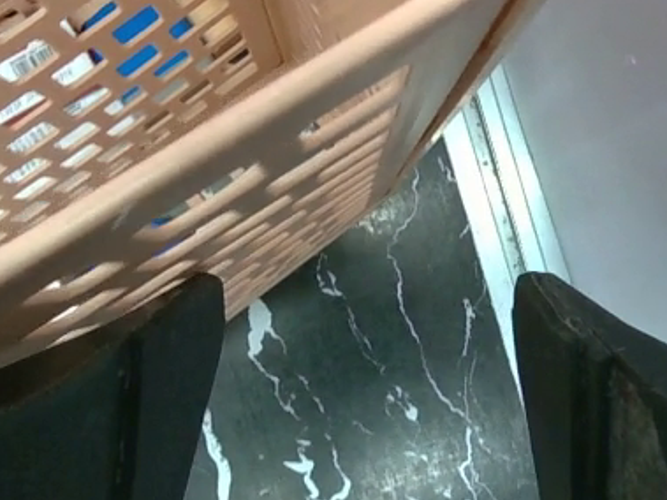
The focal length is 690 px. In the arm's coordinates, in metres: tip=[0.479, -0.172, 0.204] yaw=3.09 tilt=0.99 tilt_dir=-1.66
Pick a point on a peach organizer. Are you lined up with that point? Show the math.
Peach organizer: pixel (164, 20)
Spot straight below the gripper: (357, 284)
Error right in the image ≈ -0.058 m
Error up in the image ≈ 0.077 m
Image right, in the arm's axes = (cos(yaw), sin(yaw)) = (cos(3.09), sin(3.09)) = (-0.999, 0.052)
Image up, in the arm's axes = (-sin(yaw), cos(yaw)) = (-0.052, -0.999)
Move = error right · image right + error up · image up = -0.058 · (-0.999, 0.052) + 0.077 · (-0.052, -0.999) = (0.054, -0.080) m
New position = tip + move = (0.479, -0.172) + (0.054, -0.080) = (0.533, -0.252) m
Distance to move = √(0.054² + (-0.080)²) = 0.097 m
Lined up (within 0.02 m)? 0.097 ≥ 0.02, so no
